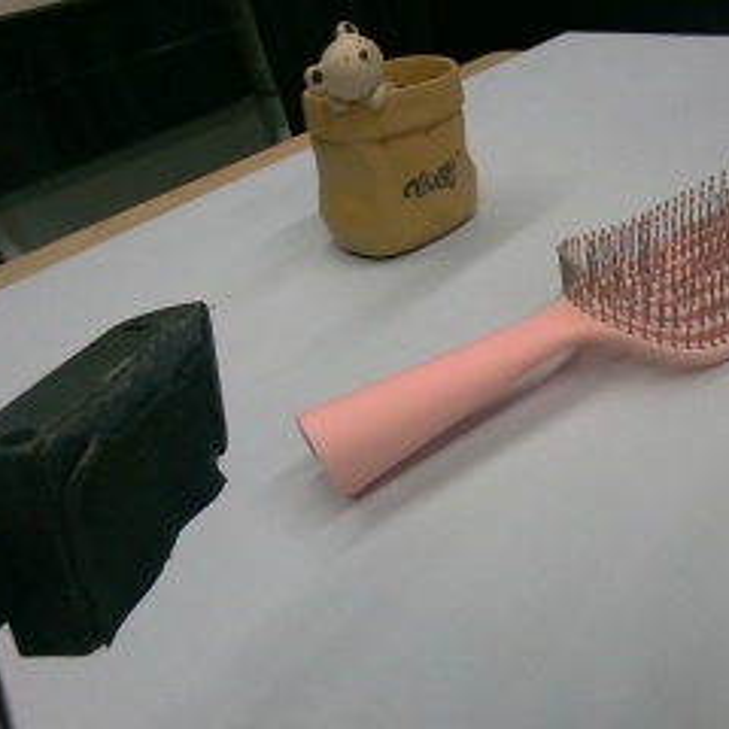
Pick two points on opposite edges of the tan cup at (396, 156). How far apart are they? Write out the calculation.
Real size ~ 7.3 cm
Endpoints: (319, 169), (466, 146)
Size in pixels = sqrt((466 - 319)**2 + (169 - 146)**2) = 149 px
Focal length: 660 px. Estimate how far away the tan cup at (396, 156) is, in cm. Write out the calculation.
Depth = focal length * real size / size in pixels = 660 * 7.3 / 149 = 32.3 cm
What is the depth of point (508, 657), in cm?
16.1
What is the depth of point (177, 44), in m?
1.627
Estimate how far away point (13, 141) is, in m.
1.441
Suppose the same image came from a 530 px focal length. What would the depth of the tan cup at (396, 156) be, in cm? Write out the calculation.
Depth = focal length * real size / size in pixels = 530 * 7.3 / 149 = 26.0 cm
